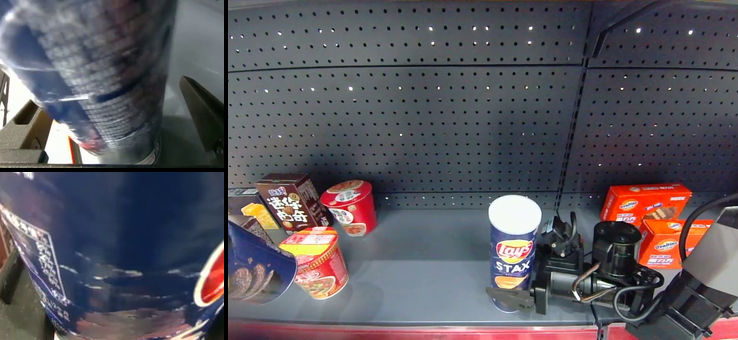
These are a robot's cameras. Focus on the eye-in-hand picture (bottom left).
In this picture, how far from the camera is the surface at (88, 293)? Round it.
Around 6 cm
Quick one: depth of the blue biscuit package seen at (126, 184)? Round it.
Around 4 cm
What depth does the camera see the surface at (121, 238) at? Round it.
Around 5 cm
What's the camera depth reading for the surface at (103, 327)? Round it.
Around 7 cm
Range to the surface at (2, 234)? Round it.
Around 39 cm
What's the distance between the surface at (102, 296) and the blue biscuit package seen at (126, 184)? Round it.
Around 3 cm
Between the surface at (206, 264) and the surface at (103, 327), what's the distance? Round it.
Around 3 cm
From where this photo was taken, how far away is the surface at (102, 296)? Round it.
Around 6 cm
